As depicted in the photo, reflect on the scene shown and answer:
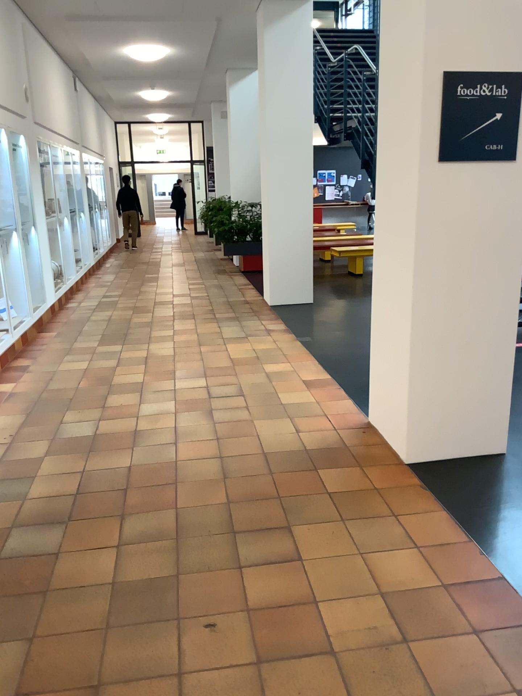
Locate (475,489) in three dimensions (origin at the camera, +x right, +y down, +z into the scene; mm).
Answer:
(1078, 744, 2873)

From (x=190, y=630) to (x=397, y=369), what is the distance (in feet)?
6.01

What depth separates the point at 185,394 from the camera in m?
4.33

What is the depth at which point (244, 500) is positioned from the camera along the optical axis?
2848 millimetres

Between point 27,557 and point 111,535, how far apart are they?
354 millimetres

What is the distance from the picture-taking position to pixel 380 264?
3.29 m

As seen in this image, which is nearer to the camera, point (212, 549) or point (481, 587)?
point (481, 587)

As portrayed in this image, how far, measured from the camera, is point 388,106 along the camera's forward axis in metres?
2.95

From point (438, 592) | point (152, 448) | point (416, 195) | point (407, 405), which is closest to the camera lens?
point (438, 592)

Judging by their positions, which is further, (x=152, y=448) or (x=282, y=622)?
(x=152, y=448)

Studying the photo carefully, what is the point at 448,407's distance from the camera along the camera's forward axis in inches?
124

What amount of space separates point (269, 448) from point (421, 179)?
1710mm

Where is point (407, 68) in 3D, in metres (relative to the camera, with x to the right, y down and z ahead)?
(0.72, -1.33, 2.81)

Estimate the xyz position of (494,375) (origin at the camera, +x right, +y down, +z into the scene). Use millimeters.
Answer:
(1283, 190, 3143)

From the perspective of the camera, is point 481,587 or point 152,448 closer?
point 481,587

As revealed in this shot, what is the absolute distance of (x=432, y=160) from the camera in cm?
279

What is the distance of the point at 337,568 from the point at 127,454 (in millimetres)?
1540

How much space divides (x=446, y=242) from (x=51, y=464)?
2.48m

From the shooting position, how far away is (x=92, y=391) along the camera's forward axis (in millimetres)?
4500

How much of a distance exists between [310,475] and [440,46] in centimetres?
222

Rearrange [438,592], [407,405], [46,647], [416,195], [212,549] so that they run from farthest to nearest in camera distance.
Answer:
[407,405] > [416,195] > [212,549] > [438,592] > [46,647]

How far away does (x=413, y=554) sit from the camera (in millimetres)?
2389

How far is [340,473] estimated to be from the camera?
122 inches
